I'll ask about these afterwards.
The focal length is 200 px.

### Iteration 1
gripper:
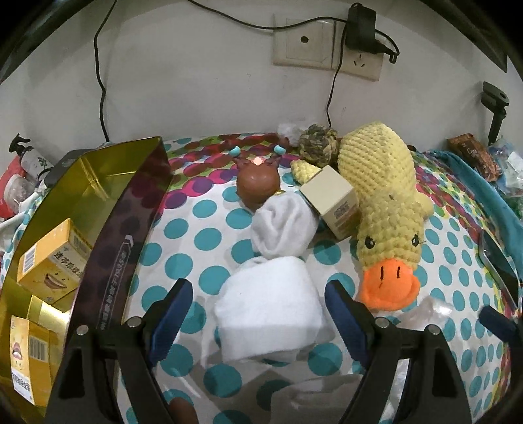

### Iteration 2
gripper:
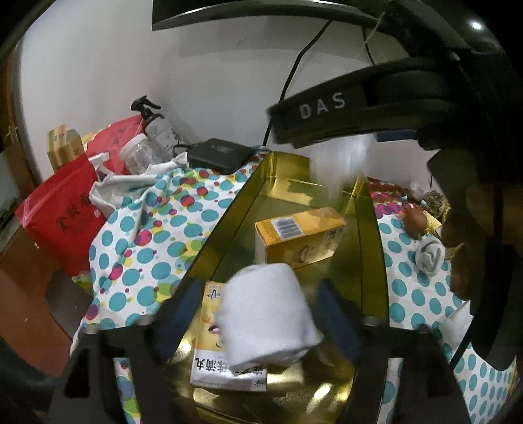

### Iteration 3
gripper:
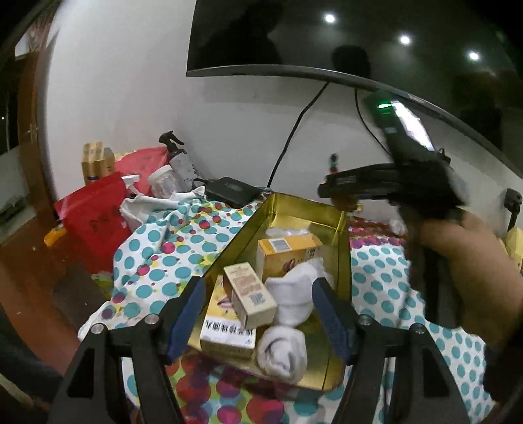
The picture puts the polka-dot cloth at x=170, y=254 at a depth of 29.7cm.
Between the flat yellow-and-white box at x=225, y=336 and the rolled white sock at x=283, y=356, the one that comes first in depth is the rolled white sock.
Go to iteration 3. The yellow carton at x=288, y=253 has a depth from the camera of 24.7cm.
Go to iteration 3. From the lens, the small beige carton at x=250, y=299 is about 16.8cm away.
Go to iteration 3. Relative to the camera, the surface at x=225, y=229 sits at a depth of 37.5cm.
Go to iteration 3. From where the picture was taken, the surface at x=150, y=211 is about 39.2cm away.
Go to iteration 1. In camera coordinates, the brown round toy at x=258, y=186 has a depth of 16.7cm.
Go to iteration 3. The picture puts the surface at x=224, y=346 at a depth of 15.6cm.
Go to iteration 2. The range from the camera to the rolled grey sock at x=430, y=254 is 18.1cm.
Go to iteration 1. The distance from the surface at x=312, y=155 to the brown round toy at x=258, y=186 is 8.5cm.
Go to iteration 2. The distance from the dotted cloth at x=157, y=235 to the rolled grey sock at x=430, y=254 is 35.3cm.
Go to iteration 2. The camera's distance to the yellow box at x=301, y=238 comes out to 17.1cm.
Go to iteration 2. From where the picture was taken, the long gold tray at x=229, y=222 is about 20.4cm away.
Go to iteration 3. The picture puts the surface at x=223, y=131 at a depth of 47.8cm.
